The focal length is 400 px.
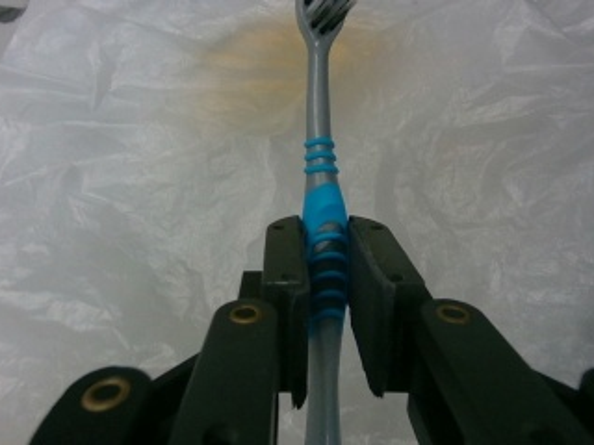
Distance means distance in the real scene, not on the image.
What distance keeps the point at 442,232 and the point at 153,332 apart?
5.27 inches

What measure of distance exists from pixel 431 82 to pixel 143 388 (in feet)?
0.679

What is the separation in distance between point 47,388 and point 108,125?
0.125m

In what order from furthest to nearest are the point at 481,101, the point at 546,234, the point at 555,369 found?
the point at 481,101, the point at 546,234, the point at 555,369

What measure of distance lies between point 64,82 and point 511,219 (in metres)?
0.236

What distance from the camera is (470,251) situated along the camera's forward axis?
17.9cm

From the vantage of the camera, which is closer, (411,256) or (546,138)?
(411,256)

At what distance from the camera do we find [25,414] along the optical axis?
0.521 ft

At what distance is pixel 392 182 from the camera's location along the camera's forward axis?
0.191 m

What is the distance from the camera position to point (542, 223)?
7.20 inches

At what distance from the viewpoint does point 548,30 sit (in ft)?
0.738

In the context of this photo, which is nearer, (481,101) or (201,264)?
(201,264)

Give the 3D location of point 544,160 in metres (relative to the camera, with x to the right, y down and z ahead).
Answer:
(0.119, -0.030, 0.195)

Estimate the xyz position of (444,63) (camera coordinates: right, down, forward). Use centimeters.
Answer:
(7.9, -8.6, 21.8)

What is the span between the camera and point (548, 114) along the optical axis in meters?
0.205

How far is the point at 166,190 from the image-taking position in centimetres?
19.1

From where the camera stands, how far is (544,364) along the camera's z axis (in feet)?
0.529

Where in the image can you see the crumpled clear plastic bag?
(82,232)
